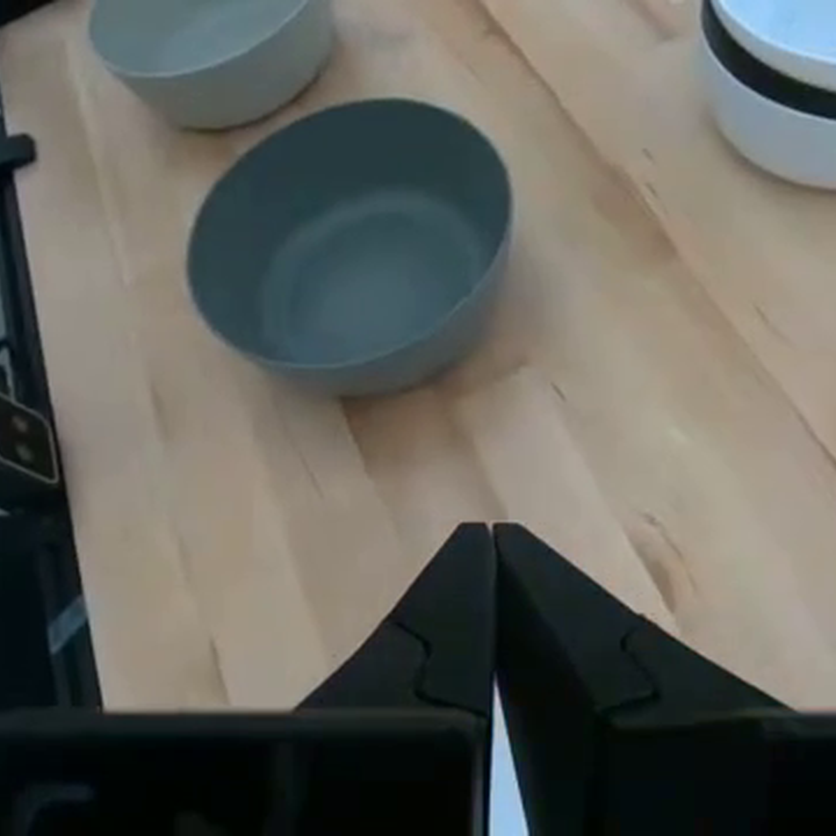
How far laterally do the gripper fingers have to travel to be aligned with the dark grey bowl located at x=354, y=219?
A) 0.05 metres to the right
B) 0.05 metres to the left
B)

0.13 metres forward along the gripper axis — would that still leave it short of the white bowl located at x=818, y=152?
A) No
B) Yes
B)

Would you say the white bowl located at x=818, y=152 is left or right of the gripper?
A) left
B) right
B)

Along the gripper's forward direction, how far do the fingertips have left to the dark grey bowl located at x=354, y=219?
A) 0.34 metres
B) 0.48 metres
A)

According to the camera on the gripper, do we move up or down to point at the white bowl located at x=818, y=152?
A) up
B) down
A)

